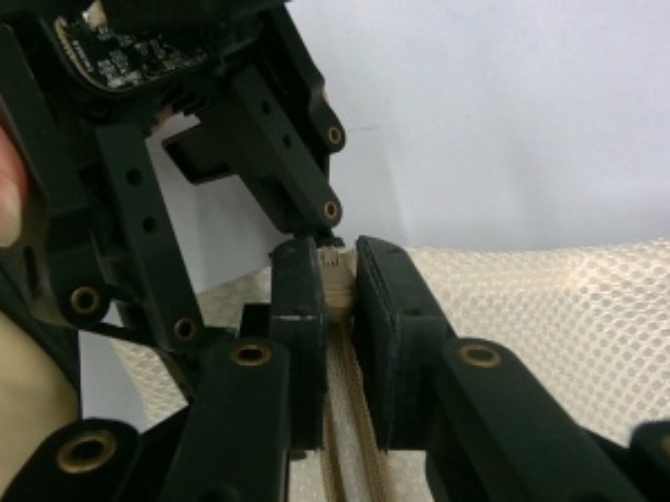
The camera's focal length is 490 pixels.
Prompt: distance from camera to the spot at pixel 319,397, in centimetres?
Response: 7.5 centimetres or so.

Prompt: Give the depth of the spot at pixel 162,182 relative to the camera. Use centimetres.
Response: Close to 18.4 centimetres.

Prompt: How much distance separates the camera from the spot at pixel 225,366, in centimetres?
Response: I'd say 6.5 centimetres.

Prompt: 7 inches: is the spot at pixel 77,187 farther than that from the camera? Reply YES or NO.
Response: NO

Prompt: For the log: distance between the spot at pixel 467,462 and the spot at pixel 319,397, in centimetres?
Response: 2.3 centimetres or so.

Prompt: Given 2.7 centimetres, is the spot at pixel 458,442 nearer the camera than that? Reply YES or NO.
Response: NO

